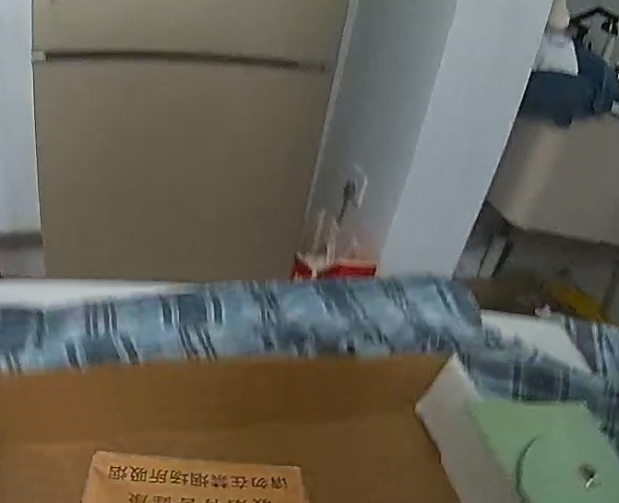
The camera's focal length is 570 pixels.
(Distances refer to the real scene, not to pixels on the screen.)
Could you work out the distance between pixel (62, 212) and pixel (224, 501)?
about 99.8 cm
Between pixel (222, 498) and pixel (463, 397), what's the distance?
about 17.4 cm
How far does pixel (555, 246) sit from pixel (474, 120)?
about 114.7 cm
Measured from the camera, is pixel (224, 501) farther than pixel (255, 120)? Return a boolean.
false
